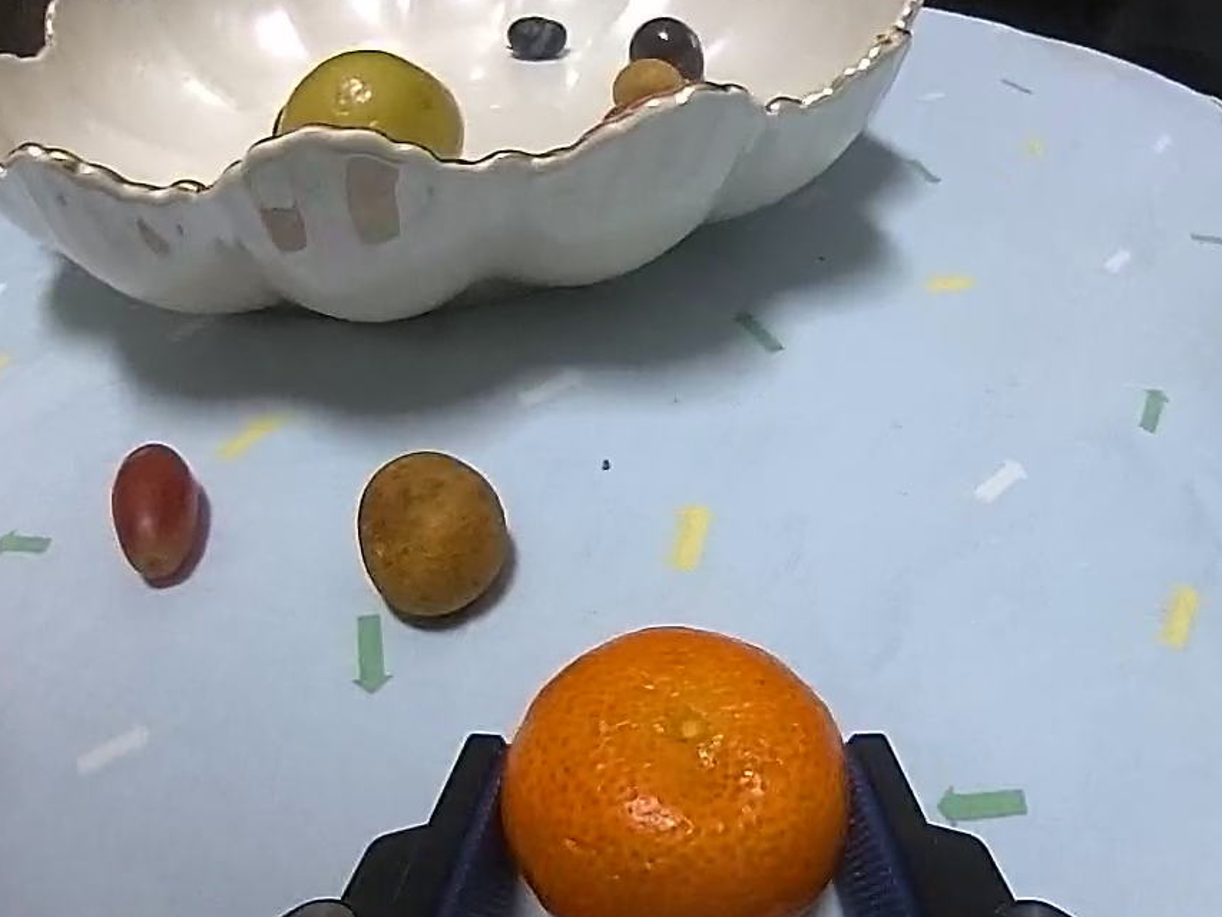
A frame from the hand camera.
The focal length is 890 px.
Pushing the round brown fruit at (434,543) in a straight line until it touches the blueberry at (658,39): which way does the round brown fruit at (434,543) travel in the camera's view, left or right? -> Right
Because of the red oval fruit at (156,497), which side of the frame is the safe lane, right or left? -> Right
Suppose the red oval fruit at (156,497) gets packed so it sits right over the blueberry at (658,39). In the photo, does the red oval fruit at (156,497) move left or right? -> Right
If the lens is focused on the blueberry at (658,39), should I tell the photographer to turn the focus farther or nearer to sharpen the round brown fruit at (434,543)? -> Nearer
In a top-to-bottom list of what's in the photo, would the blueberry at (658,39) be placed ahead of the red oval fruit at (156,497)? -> Yes
